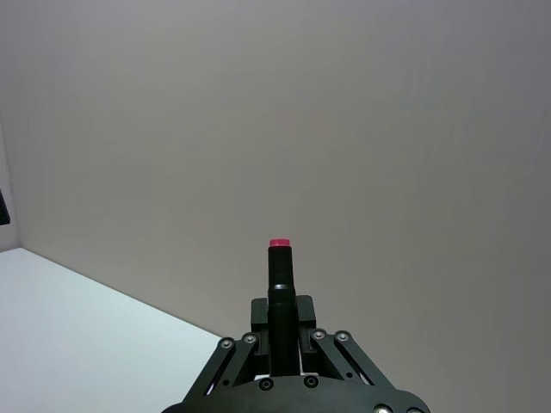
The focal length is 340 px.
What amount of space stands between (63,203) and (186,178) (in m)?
0.33

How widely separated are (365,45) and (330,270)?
0.24 meters

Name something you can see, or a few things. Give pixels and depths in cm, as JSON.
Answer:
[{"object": "plain wall", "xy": [276, 104], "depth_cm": 38.4}]

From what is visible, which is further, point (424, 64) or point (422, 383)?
point (422, 383)

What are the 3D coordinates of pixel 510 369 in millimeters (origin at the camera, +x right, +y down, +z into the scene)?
(224, 154, 318)

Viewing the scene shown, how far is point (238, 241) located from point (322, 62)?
0.791ft

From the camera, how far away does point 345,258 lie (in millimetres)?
380

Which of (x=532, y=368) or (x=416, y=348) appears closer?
(x=532, y=368)

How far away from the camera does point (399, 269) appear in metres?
0.35

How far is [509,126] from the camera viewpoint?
0.28m

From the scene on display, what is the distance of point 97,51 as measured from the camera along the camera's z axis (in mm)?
508

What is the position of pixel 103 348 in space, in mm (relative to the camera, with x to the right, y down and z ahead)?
(-234, 196, 463)

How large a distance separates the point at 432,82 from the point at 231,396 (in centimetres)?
30.5

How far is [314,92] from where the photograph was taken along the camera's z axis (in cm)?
35.9

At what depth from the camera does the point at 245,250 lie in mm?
449

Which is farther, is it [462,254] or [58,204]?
[58,204]

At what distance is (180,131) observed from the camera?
0.46 meters

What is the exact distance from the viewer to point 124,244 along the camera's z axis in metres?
0.58
